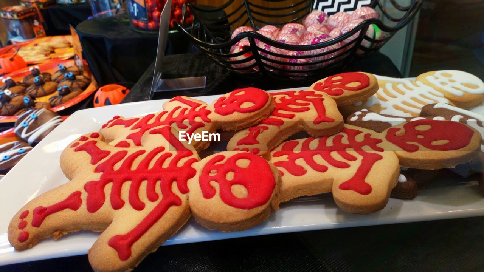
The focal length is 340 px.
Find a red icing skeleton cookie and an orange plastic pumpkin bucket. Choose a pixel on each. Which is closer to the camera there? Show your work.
Red icing skeleton cookie: at (369, 160), depth ≈ 19.3 cm
Orange plastic pumpkin bucket: at (110, 95), depth ≈ 43.6 cm
Compare the depths: 19.3 < 43.6
Answer: red icing skeleton cookie
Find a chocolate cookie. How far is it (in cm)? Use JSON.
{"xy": [36, 125], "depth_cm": 36.5}
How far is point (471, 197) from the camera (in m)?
0.192
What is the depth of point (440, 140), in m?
0.186
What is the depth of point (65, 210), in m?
0.192
